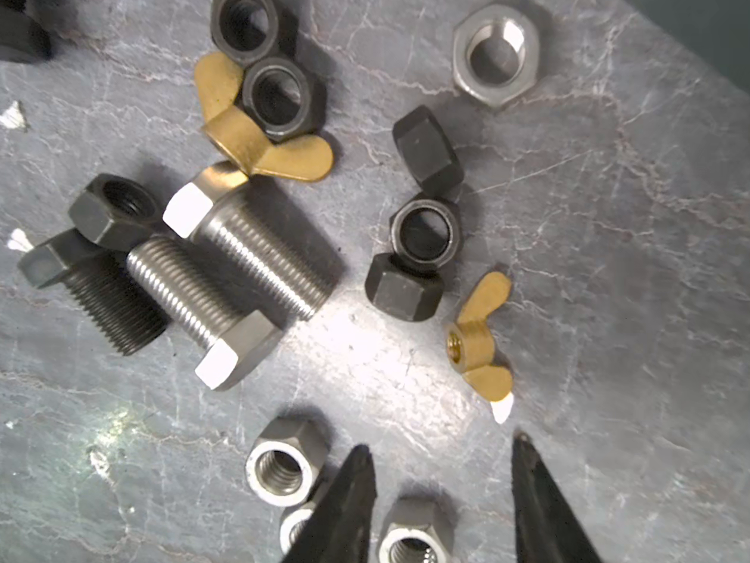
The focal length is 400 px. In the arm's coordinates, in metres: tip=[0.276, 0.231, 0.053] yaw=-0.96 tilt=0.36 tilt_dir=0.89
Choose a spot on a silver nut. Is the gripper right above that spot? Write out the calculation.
Silver nut: at (287, 457)
Where the gripper would land: (458, 387)
Offset right in the picture: about -0.062 m
Offset up in the picture: about -0.029 m
Picture right, in the arm's axes = (cos(yaw), sin(yaw)) = (cos(-0.96), sin(-0.96)) = (0.574, -0.819)
Picture up, in the arm's axes = (-sin(yaw), cos(yaw)) = (0.819, 0.574)
Move = offset right * picture right + offset up * picture up = -0.062 * (0.574, -0.819) + (-0.029) * (0.819, 0.574) = (-0.059, 0.034) m
Target = tip + move = (0.276, 0.231) + (-0.059, 0.034) = (0.217, 0.265) m
Distance to move = sqrt((-0.059)^2 + 0.034^2) = 0.068 m
Lined up (within 0.02 m)? 0.068 >= 0.02, so no
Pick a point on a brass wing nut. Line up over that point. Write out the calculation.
Brass wing nut: at (299, 159)
Where the gripper would land: (458, 387)
Offset right in the picture: about -0.049 m
Offset up in the picture: about 0.071 m
Picture right, in the arm's axes = (cos(yaw), sin(yaw)) = (cos(-0.96), sin(-0.96)) = (0.574, -0.819)
Picture up, in the arm's axes = (-sin(yaw), cos(yaw)) = (0.819, 0.574)
Move = offset right * picture right + offset up * picture up = -0.049 * (0.574, -0.819) + 0.071 * (0.819, 0.574) = (0.030, 0.081) m
Target = tip + move = (0.276, 0.231) + (0.030, 0.081) = (0.306, 0.312) m
Distance to move = sqrt(0.030^2 + 0.081^2) = 0.086 m
Lined up before the move (within 0.02 m)? 0.086 >= 0.02, so no
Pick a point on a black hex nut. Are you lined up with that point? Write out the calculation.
Black hex nut: at (418, 135)
Where the gripper would land: (458, 387)
Offset right in the picture: about -0.010 m
Offset up in the picture: about 0.076 m
Picture right, in the arm's axes = (cos(yaw), sin(yaw)) = (cos(-0.96), sin(-0.96)) = (0.574, -0.819)
Picture up, in the arm's axes = (-sin(yaw), cos(yaw)) = (0.819, 0.574)
Move = offset right * picture right + offset up * picture up = -0.010 * (0.574, -0.819) + 0.076 * (0.819, 0.574) = (0.057, 0.052) m
Target = tip + move = (0.276, 0.231) + (0.057, 0.052) = (0.333, 0.283) m
Distance to move = sqrt(0.057^2 + 0.052^2) = 0.077 m
Lined up (within 0.02 m)? 0.077 >= 0.02, so no
